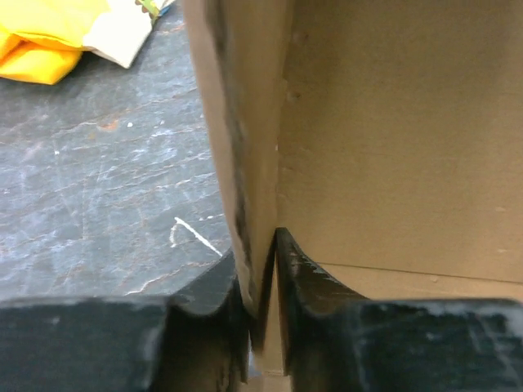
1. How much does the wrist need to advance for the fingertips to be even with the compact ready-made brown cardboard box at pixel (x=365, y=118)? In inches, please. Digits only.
1
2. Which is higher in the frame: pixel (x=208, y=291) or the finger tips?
the finger tips
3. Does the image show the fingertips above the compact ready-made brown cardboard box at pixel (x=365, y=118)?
no
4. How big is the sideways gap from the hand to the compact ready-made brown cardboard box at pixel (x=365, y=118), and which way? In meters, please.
right 0.04
